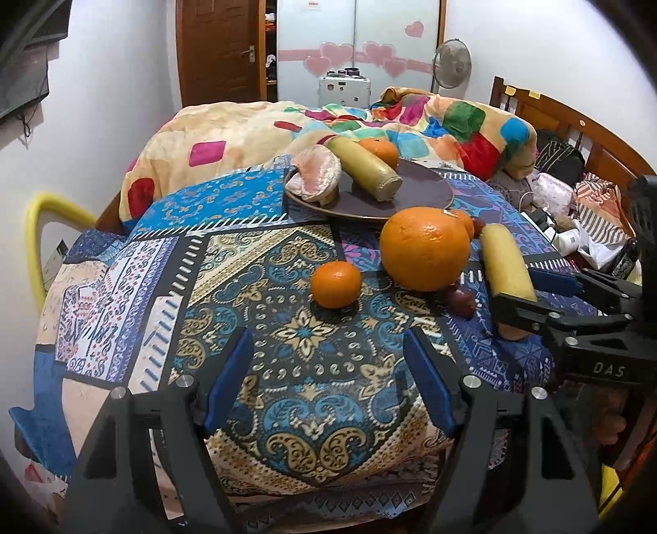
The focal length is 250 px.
**Question:** Need depth of point 534,254 from the camera.
Options: 40.8 cm | 11.3 cm | 21.5 cm
**Answer:** 21.5 cm

**Question:** Need depth of point 277,52 from the camera.
Options: 141.4 cm | 296.3 cm | 204.7 cm | 97.7 cm
**Answer:** 141.4 cm

**Question:** Need depth of point 284,229 from the camera.
Options: 23.8 cm | 14.3 cm
**Answer:** 23.8 cm

**Question:** Need depth of point 337,54 from the camera.
Options: 68.1 cm | 31.3 cm | 148.3 cm
**Answer:** 148.3 cm

